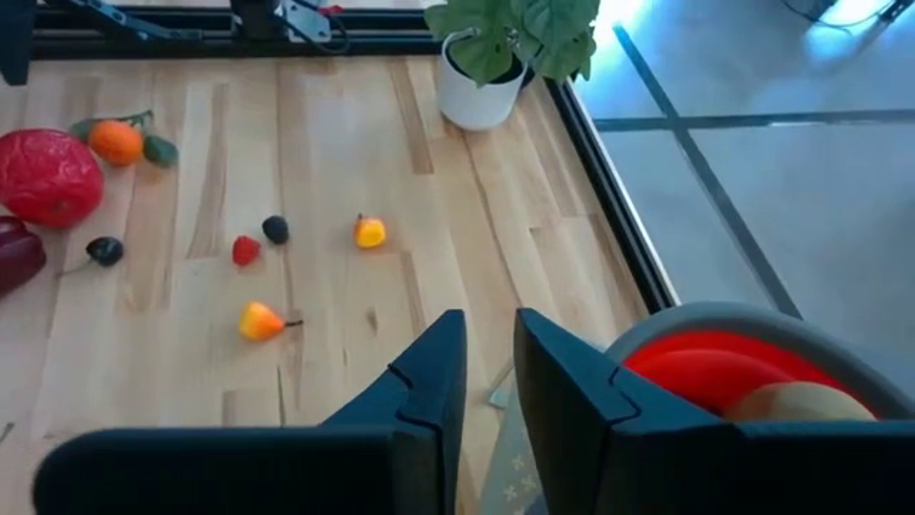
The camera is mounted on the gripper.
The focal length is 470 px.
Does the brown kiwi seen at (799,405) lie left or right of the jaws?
Looks like right.
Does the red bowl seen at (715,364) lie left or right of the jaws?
Looks like right.
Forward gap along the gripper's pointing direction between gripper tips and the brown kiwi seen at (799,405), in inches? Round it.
3 in or so.
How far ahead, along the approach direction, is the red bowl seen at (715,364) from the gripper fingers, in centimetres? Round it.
12 cm from the fingertips.
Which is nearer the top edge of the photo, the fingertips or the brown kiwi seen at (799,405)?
The fingertips are closer to the top edge than the brown kiwi seen at (799,405).
